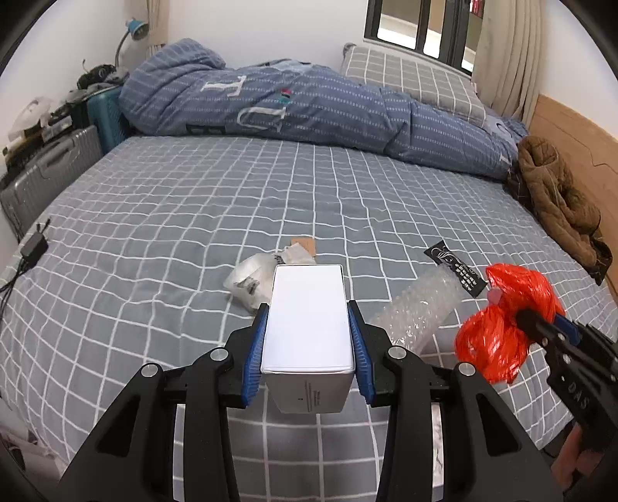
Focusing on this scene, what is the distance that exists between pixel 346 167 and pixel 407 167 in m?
0.239

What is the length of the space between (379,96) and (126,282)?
2.589 ft

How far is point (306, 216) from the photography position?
0.396m

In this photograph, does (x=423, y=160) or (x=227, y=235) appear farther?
(x=423, y=160)

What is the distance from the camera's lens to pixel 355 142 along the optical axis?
2.207 feet

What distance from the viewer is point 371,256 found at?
1.113 ft

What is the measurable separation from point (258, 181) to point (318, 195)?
13.5 cm

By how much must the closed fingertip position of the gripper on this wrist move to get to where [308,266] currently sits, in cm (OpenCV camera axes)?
(0.1, -2.7, 0.9)

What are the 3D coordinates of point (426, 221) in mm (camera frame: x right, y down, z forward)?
(243, -65, 436)

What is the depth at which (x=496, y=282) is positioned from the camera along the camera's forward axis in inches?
5.09

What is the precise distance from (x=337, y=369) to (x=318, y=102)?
0.703 meters

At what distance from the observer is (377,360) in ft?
0.249

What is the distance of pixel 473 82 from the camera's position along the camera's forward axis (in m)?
0.789

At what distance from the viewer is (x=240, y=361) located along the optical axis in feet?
0.249

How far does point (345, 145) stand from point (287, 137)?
18.1 cm

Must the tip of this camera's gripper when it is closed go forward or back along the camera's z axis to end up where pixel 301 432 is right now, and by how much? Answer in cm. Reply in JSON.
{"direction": "forward", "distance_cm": 3.5}

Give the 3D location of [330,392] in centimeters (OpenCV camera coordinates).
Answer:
(1.1, 6.6, 10.0)

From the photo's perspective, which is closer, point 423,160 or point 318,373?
point 318,373

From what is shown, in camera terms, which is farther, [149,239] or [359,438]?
[149,239]

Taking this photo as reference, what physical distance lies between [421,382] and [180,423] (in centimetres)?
20.7

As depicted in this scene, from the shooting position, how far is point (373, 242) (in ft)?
1.192

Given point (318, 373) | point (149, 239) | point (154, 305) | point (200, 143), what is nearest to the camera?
point (318, 373)

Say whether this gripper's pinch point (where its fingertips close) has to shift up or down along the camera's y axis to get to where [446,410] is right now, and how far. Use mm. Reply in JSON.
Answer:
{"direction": "down", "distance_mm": 19}

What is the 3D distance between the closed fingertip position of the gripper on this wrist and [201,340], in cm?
14.4

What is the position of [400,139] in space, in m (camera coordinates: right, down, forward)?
(0.298, -0.363, 0.651)

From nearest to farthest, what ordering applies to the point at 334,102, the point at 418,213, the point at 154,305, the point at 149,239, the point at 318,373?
the point at 318,373 < the point at 154,305 < the point at 149,239 < the point at 418,213 < the point at 334,102

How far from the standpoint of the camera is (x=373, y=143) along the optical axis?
0.666 metres
